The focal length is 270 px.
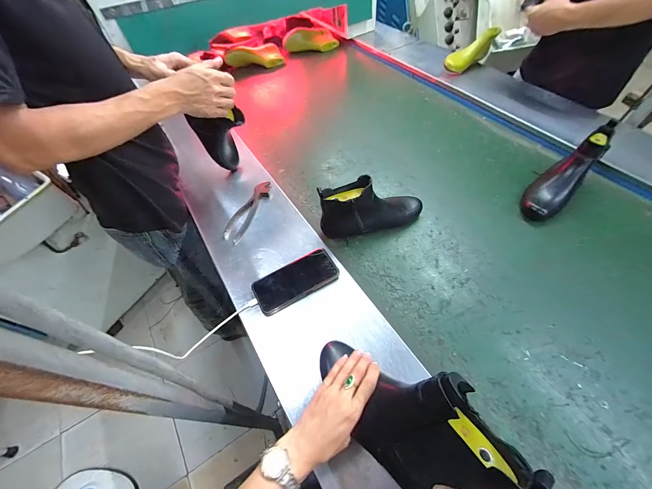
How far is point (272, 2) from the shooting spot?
3.580 ft

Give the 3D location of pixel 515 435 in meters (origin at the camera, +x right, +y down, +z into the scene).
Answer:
(0.295, 0.296, 0.425)

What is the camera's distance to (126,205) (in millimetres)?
618

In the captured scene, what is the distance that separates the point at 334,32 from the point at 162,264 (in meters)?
1.337

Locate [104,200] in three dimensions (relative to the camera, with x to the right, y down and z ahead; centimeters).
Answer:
(-49.1, -9.7, 60.7)

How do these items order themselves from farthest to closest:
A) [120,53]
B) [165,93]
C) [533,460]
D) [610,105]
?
[610,105] → [120,53] → [165,93] → [533,460]

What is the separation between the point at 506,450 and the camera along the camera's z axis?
291 millimetres

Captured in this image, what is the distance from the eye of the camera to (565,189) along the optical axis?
0.636 metres

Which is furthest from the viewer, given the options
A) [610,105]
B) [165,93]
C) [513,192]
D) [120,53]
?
[610,105]

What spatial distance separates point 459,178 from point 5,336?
35.05 inches

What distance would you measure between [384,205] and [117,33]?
1.041 meters

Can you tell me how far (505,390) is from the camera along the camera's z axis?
1.518ft

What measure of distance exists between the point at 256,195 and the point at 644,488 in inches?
33.65

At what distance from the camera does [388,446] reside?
0.342 meters

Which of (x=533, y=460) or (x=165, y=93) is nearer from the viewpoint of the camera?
(x=533, y=460)

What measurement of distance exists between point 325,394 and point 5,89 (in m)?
0.563

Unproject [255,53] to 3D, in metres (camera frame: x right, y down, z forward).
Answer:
(-0.315, -0.846, 1.215)

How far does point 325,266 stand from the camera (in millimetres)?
565

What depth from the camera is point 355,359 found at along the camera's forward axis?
420 mm

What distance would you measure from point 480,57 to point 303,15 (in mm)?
932

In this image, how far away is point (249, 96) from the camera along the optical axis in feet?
3.521

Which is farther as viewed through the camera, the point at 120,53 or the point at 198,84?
the point at 120,53

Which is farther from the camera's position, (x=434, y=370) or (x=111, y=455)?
(x=111, y=455)
